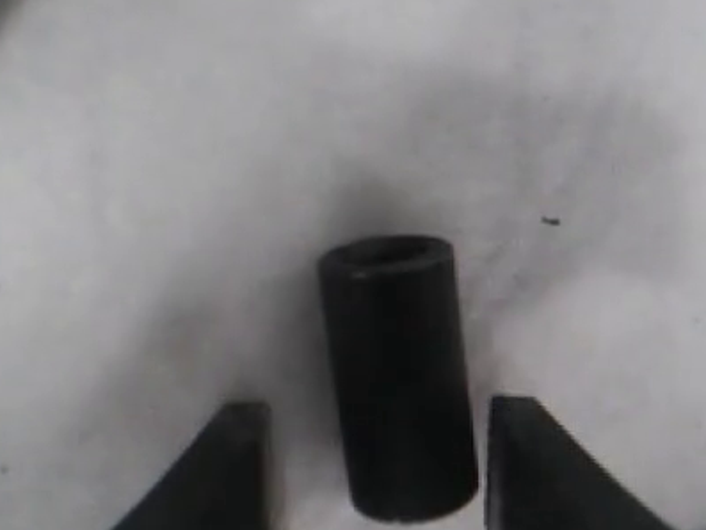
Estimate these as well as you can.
> How much distance separates the camera from the surface at (45, 390)? Answer in a sentence.
Judging by eye, the surface at (45, 390) is 13.1 cm from the camera.
> The surface at (88, 201) is how far from the camera? Answer in a sentence.
The surface at (88, 201) has a depth from the camera of 12.6 cm.
> Depth of the surface at (536, 146) from the viewer? Answer in a sentence.
The surface at (536, 146) lies at roughly 13.9 cm from the camera.
> I want to know how far the surface at (150, 449) is from the surface at (248, 422). Answer in a sentence.
The straight-line distance between the surface at (150, 449) and the surface at (248, 422) is 3.5 cm.
